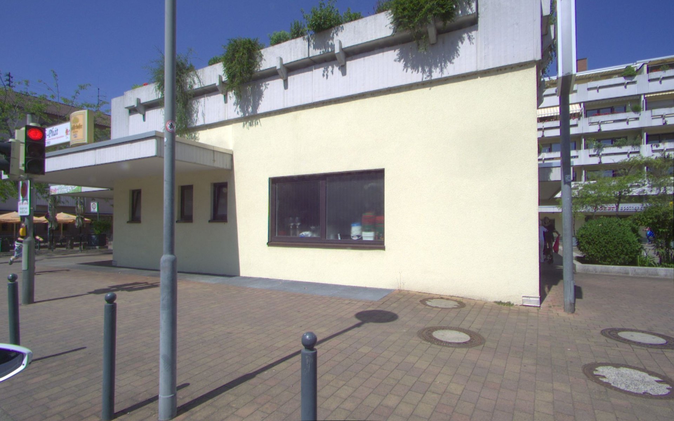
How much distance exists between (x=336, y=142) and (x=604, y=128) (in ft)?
106

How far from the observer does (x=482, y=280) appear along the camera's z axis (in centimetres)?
602

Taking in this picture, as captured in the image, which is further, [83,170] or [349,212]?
[83,170]

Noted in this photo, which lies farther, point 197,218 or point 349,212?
point 197,218

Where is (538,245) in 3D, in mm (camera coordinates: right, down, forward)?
(3275, 448, 5614)

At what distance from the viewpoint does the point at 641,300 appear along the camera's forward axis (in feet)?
20.7

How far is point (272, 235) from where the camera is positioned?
8.29 m

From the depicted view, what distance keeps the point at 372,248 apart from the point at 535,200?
297 centimetres

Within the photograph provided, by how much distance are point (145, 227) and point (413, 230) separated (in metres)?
8.25

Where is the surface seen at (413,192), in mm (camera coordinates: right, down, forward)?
(1454, -454, 6621)

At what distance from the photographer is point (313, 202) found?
11472 millimetres

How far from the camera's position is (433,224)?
642 centimetres

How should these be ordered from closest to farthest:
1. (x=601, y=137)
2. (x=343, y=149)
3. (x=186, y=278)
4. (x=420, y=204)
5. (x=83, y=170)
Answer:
(x=420, y=204), (x=343, y=149), (x=186, y=278), (x=83, y=170), (x=601, y=137)

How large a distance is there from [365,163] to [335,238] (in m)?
1.86

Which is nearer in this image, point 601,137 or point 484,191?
point 484,191

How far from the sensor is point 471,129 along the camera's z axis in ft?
20.2

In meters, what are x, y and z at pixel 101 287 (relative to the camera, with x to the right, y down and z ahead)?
(-4.97, 1.43, 7.27)

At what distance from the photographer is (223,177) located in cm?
901

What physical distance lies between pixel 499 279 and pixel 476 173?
1.80 metres

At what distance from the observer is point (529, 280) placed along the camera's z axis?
18.6ft

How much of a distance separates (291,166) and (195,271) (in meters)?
4.07

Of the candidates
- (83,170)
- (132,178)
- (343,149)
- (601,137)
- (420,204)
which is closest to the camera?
(420,204)

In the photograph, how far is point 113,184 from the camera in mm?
12318
